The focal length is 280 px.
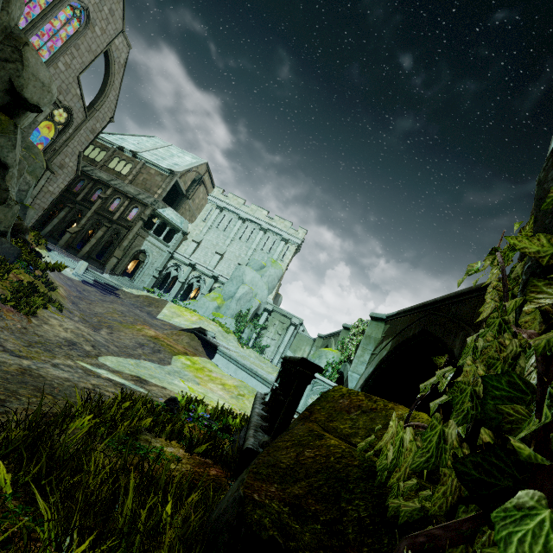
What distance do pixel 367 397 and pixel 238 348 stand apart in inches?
906

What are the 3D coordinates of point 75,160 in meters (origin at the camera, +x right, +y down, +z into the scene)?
(-19.63, -11.36, 27.02)

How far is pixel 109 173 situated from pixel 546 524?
4253 cm

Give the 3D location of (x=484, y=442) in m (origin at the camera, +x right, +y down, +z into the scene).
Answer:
(0.90, 0.72, 1.20)

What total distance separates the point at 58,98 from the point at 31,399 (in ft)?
95.4

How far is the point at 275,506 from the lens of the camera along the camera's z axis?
1453mm

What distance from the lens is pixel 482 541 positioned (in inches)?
36.8

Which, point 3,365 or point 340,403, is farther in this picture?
point 3,365

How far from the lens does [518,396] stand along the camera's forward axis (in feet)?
3.51

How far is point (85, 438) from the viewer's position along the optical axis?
255 centimetres

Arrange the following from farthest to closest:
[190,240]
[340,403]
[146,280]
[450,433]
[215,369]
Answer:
1. [190,240]
2. [146,280]
3. [215,369]
4. [340,403]
5. [450,433]

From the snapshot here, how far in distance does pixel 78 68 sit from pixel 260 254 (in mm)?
24128

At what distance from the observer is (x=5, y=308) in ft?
23.3

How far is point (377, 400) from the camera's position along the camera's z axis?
316cm

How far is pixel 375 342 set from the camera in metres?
12.8

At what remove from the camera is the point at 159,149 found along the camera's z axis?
127 ft

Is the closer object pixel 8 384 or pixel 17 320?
pixel 8 384

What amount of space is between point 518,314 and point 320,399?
2194 mm

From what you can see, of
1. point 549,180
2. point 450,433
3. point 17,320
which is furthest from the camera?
point 17,320

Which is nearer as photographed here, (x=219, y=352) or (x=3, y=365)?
(x=3, y=365)

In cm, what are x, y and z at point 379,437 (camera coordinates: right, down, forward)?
(98, 154, 264)

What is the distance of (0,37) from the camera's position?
786 cm

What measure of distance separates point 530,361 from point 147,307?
84.3ft
